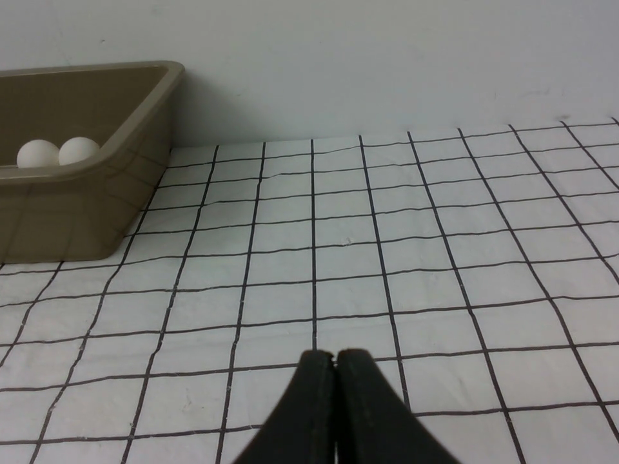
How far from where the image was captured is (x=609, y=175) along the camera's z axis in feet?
1.54

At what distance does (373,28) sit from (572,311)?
29.8cm

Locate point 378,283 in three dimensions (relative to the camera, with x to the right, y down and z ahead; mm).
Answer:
(46, 35, 387)

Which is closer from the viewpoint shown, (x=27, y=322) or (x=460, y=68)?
(x=27, y=322)

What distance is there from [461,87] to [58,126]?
0.38m

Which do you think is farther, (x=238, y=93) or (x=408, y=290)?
(x=238, y=93)

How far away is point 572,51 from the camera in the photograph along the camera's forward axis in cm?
51.8

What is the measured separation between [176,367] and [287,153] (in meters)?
0.27

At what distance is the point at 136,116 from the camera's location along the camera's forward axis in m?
0.44

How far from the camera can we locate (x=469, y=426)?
290 mm

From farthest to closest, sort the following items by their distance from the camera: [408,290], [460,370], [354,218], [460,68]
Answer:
1. [460,68]
2. [354,218]
3. [408,290]
4. [460,370]

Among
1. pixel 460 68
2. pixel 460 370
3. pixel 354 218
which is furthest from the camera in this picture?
pixel 460 68

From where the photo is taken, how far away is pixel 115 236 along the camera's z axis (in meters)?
0.44

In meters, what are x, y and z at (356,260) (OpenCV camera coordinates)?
(0.033, 0.020, 0.411)

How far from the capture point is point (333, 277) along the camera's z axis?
1.303 ft

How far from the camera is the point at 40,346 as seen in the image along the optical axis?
0.37 metres

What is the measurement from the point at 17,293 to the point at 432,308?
28.7 centimetres

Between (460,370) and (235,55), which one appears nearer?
(460,370)

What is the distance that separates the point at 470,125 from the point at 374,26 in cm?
13.5

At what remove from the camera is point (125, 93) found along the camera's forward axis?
0.55 m

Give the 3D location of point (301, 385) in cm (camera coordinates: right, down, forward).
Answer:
(-0.1, 2.6, 9.8)

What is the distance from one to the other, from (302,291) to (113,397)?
13.3cm

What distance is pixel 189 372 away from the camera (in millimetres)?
339
